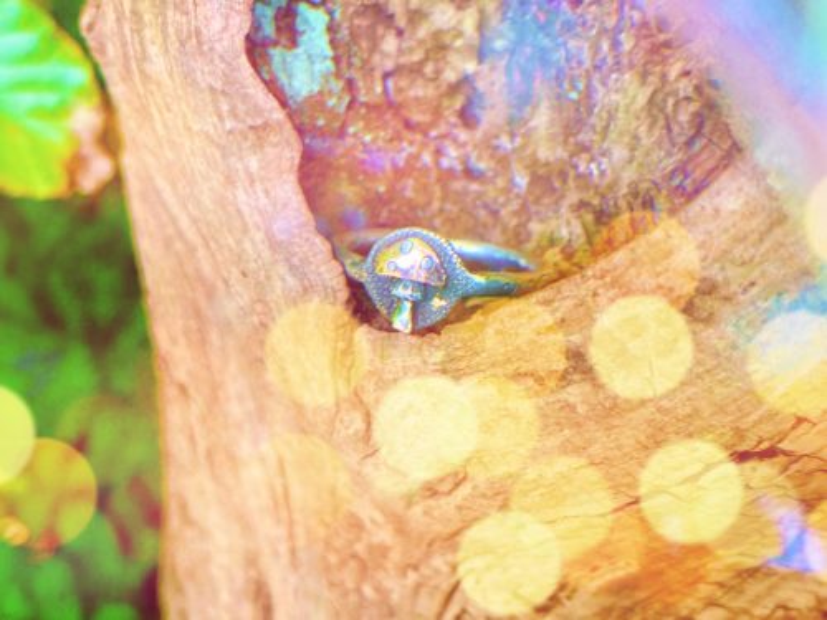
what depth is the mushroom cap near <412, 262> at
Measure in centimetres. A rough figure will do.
Approx. 13cm.
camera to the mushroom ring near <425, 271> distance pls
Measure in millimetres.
Approx. 125mm.
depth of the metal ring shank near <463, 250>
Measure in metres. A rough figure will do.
Approx. 0.13m.
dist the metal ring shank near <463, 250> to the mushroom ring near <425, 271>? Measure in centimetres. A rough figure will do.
Approx. 1cm.
